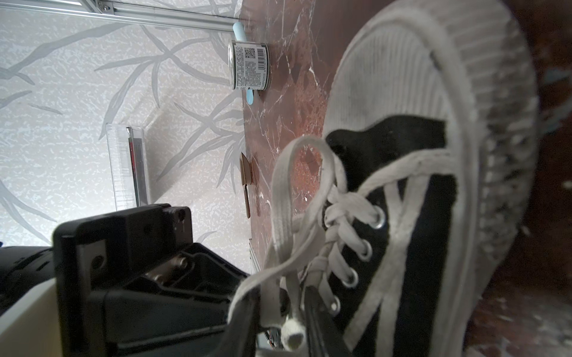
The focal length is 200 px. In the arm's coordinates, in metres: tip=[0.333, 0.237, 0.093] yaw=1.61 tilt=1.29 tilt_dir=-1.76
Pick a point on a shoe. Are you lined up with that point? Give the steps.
Shoe: at (418, 205)
Where the gripper would land if lowered straight down: (413, 260)
Offset right in the image ≈ 0.029 m
Offset up in the image ≈ 0.047 m
Image right, in the arm's axes = (cos(yaw), sin(yaw)) = (cos(1.61), sin(1.61)) = (-0.039, 0.999)
Image up, in the arm's axes = (-sin(yaw), cos(yaw)) = (-0.999, -0.039)
Move = offset right * image right + offset up * image up = 0.029 * (-0.039, 0.999) + 0.047 * (-0.999, -0.039) = (-0.048, 0.027) m
New position = tip + move = (0.333, 0.237) + (-0.048, 0.027) = (0.285, 0.264) m
Distance to move = sqrt((-0.048)^2 + 0.027^2) = 0.055 m
Lined up (within 0.02 m)? 0.055 >= 0.02, so no
